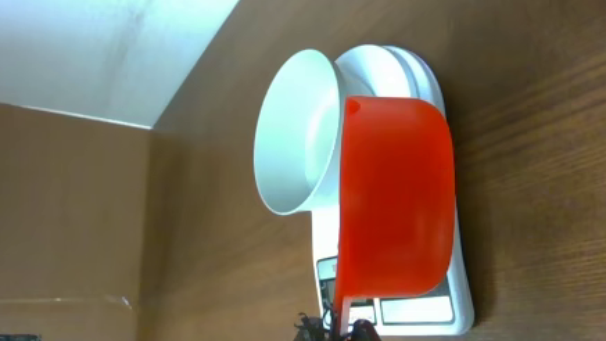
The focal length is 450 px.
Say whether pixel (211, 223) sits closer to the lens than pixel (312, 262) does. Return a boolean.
false
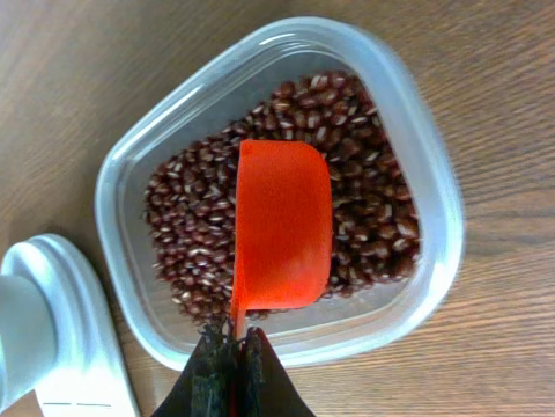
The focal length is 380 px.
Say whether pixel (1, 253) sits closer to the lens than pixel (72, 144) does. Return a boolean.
false
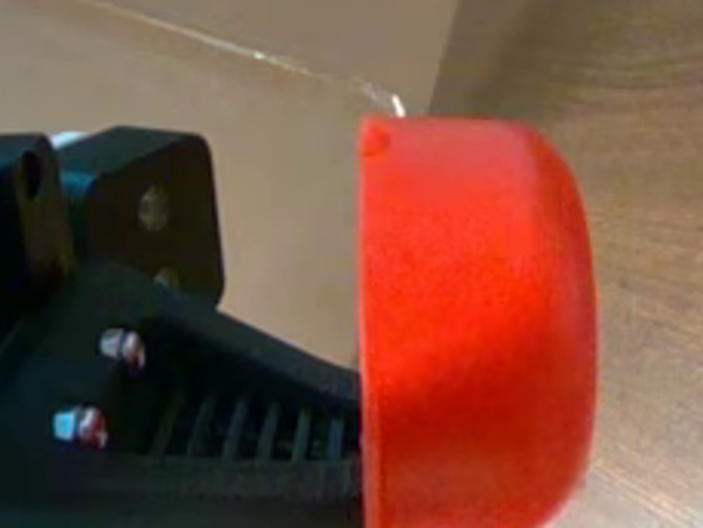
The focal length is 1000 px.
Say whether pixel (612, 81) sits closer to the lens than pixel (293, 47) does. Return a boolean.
true
